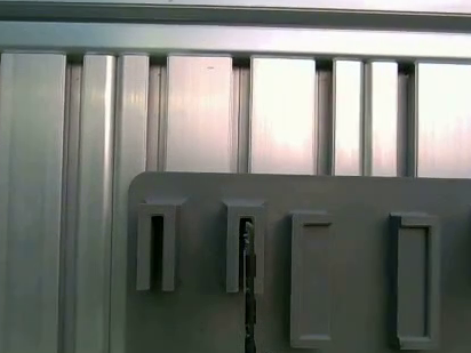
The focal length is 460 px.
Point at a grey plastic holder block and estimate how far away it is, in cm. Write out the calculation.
Position in the image: (415, 253)
Edge pixels: (414, 214), (414, 349)
Span in pixels = 349 − 214 = 135 px
True span ≈ 5.8 cm
Depth = focal length × true span ÷ span in pixels = 460 × 5.8 ÷ 135 = 19.8 cm
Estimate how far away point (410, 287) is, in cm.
19.8
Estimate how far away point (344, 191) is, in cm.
20.6
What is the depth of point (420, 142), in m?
0.216
